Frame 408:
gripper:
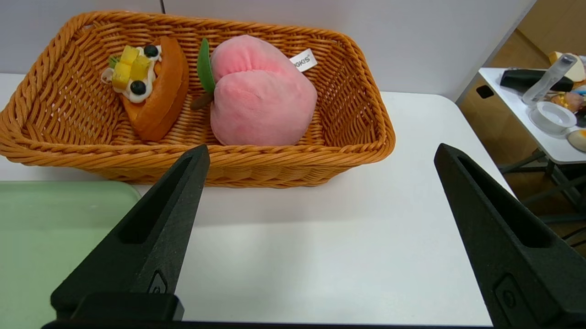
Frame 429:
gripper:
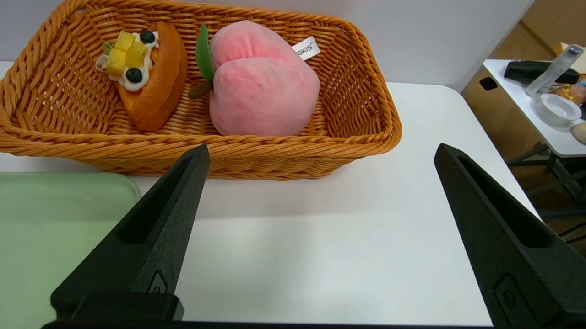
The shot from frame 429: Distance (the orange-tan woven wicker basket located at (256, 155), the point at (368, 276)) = 14.4cm
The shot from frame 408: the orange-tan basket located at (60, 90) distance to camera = 24.9cm
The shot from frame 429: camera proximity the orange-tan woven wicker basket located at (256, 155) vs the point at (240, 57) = the orange-tan woven wicker basket located at (256, 155)
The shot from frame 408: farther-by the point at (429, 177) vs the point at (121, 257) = 28.4cm
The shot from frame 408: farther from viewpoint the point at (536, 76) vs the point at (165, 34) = the point at (536, 76)
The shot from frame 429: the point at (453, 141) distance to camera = 38.0cm
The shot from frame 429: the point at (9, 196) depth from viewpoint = 24.6cm
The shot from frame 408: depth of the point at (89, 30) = 29.2cm
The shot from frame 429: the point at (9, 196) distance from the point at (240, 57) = 22.5cm
